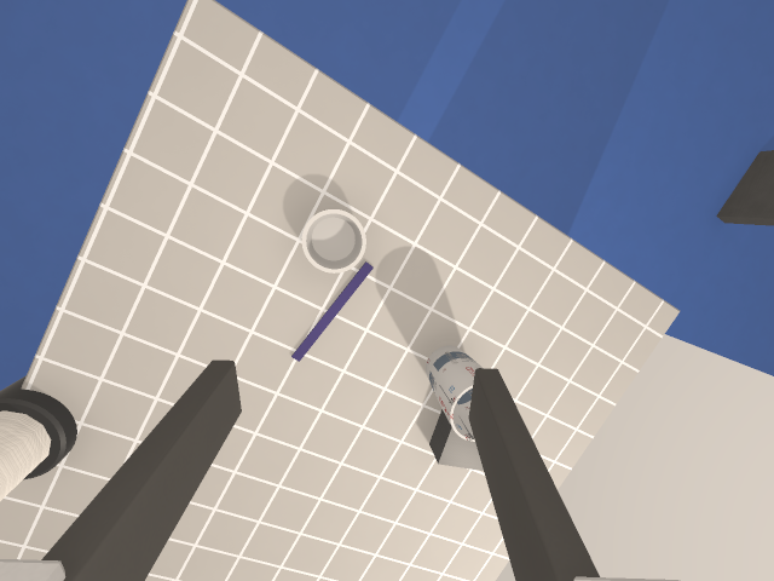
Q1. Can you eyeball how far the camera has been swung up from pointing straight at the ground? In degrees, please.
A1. ~17 degrees

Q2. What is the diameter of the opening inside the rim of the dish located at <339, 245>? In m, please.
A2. ~0.05 meters

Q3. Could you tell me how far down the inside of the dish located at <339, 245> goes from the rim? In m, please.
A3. ~0.02 meters

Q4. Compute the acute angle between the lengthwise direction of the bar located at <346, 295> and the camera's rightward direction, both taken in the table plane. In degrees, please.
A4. ~51 degrees

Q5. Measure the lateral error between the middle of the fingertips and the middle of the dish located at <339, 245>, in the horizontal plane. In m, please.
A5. ~0.02 meters

